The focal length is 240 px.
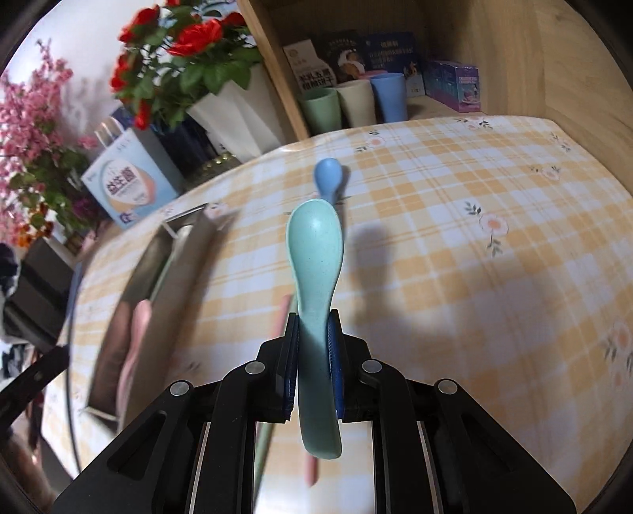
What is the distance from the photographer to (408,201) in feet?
0.75

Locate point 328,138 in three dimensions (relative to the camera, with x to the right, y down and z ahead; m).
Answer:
(0.026, -0.204, 0.364)

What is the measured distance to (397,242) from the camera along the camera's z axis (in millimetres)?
201

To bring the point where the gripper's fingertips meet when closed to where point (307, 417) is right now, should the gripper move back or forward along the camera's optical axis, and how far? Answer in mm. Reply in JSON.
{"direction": "back", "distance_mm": 42}

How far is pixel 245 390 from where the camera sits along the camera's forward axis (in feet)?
0.21

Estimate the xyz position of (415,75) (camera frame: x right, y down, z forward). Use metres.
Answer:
(0.277, -0.504, 0.470)

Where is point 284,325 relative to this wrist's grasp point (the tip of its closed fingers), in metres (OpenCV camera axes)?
(-0.023, 0.012, 0.055)

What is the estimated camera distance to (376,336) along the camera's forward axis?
0.16 metres

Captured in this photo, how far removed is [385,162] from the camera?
0.29 m

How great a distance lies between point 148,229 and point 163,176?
0.16m

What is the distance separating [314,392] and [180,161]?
70.0 centimetres

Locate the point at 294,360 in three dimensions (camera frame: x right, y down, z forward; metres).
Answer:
(-0.007, 0.036, 0.086)

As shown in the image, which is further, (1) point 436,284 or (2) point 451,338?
(1) point 436,284

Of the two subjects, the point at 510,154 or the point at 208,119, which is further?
the point at 208,119

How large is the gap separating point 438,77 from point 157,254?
2.227 feet

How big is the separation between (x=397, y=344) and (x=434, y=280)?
58 mm

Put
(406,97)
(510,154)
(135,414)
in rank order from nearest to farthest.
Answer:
1. (135,414)
2. (510,154)
3. (406,97)

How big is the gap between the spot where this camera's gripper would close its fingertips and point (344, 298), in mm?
60

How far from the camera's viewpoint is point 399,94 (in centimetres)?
36.1

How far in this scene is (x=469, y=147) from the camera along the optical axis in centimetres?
26.2

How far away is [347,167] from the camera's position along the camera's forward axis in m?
0.31

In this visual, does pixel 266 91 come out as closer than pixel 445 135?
No

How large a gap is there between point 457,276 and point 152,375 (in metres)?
0.27

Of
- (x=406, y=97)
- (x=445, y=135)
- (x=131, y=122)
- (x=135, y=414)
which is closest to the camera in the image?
(x=135, y=414)

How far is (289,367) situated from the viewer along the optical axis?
0.08 meters

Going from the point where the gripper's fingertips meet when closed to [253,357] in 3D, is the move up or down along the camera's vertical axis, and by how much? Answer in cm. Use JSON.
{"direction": "down", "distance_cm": 3.6}

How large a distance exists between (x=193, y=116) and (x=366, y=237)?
0.38 m
